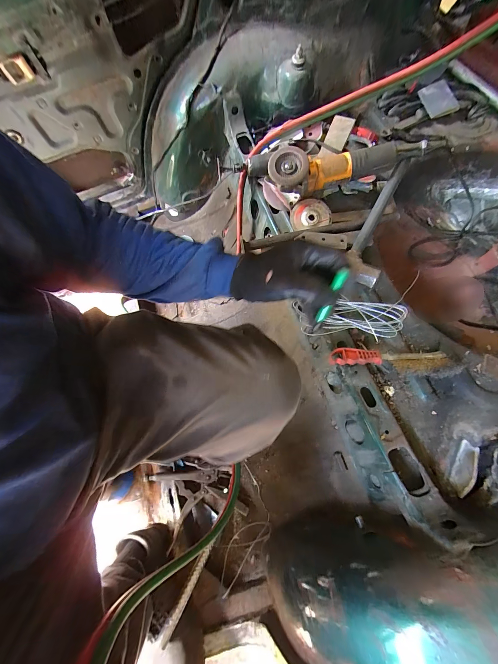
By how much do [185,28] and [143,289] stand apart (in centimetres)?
79.8

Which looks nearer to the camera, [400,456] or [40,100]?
[400,456]

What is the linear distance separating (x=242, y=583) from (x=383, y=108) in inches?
50.74

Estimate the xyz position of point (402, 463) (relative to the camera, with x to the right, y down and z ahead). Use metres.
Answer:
(0.270, 0.232, 0.464)

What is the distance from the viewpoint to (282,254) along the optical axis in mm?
316

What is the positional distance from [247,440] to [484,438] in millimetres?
431

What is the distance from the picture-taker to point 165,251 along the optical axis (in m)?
0.336

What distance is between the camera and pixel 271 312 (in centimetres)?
70.7

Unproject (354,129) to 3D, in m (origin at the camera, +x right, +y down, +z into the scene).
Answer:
(0.260, -0.499, 0.649)

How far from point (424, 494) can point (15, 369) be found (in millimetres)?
565

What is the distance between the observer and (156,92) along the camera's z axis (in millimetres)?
734

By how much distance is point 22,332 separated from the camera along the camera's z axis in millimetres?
234

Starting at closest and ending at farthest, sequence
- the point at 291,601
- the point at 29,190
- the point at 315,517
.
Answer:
the point at 29,190, the point at 291,601, the point at 315,517

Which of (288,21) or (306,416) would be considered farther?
(288,21)

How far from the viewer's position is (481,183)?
793mm

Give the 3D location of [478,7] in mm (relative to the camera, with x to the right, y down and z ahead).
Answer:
(1094, -1545, 1254)

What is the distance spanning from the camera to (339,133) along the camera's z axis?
0.642 metres

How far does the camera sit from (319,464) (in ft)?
1.980

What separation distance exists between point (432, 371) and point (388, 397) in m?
0.088

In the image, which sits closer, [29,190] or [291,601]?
[29,190]

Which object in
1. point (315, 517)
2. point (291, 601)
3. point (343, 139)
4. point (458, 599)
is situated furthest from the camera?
point (343, 139)

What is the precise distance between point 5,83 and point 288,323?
0.962 metres

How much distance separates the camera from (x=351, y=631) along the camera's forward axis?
13.55 inches
